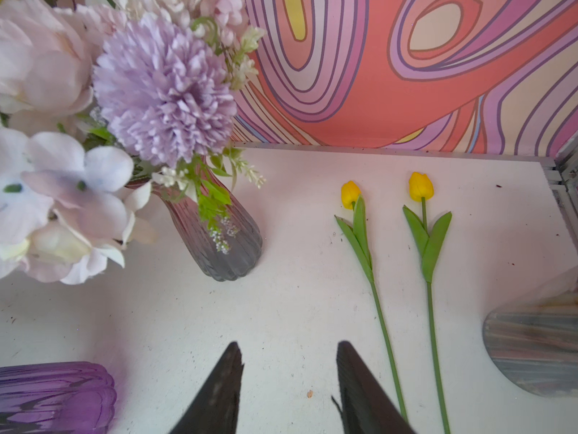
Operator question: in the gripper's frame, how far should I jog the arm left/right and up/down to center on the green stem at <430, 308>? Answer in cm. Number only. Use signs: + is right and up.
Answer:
18.0, -14.7
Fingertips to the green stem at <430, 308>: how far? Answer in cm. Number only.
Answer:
28.5
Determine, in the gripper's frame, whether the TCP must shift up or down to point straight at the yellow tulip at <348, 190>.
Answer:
down
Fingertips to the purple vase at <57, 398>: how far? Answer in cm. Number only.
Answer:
31.7
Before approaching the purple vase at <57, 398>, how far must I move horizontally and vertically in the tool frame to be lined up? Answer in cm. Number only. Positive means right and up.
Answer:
-24.3, -18.5
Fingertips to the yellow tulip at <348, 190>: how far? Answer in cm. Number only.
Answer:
34.1
